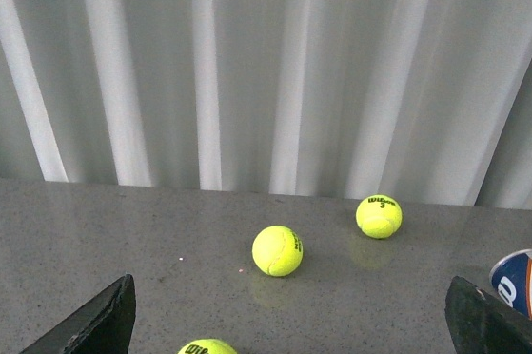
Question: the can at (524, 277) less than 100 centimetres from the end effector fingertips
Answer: yes

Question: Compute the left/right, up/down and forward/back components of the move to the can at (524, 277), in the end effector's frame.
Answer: 30.0 centimetres to the right, 20.8 centimetres down and 25.5 centimetres forward

